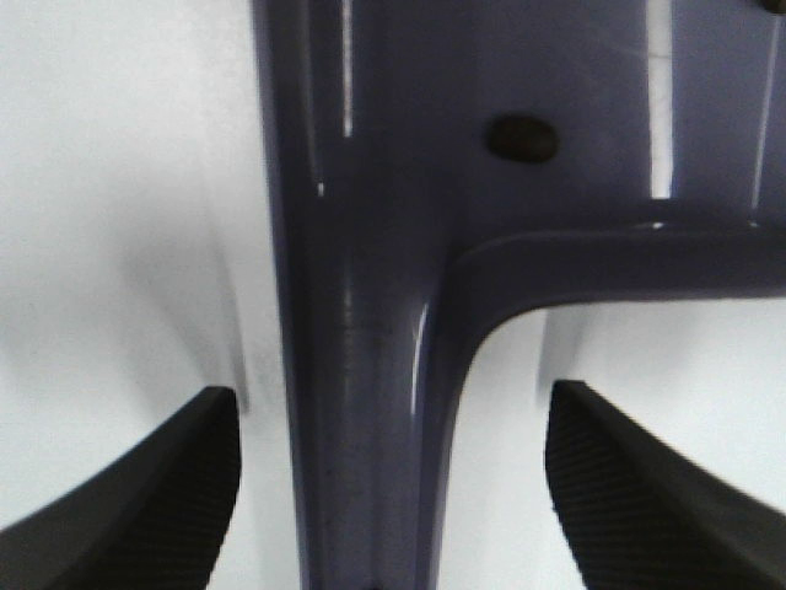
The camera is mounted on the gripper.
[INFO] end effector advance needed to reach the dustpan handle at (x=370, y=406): 0.5 inches
